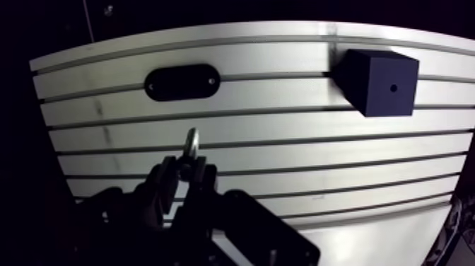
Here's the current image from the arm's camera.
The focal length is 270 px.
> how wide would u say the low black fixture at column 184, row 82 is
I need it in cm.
about 4.4 cm
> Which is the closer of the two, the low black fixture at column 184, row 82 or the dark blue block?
the dark blue block
